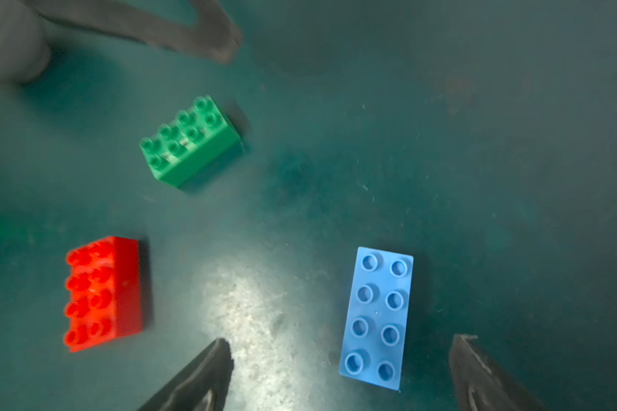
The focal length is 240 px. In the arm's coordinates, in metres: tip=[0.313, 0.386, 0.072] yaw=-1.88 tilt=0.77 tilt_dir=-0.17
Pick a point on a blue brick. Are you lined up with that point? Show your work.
Blue brick: at (377, 317)
Going straight down, the gripper lands at: (342, 338)
Gap right in the image ≈ 0.020 m
Gap up in the image ≈ 0.011 m
Image right, in the arm's axes = (cos(yaw), sin(yaw)) = (cos(-1.88), sin(-1.88)) = (-0.304, -0.953)
Image up, in the arm's axes = (-sin(yaw), cos(yaw)) = (0.953, -0.304)
Move = gap right · image right + gap up · image up = 0.020 · (-0.304, -0.953) + 0.011 · (0.953, -0.304) = (0.004, -0.022) m
Goal = tip + move = (0.313, 0.386) + (0.004, -0.022) = (0.317, 0.364) m
Distance to move = √(0.004² + (-0.022)²) = 0.022 m
Lined up (within 0.02 m)? 0.022 ≥ 0.02, so no
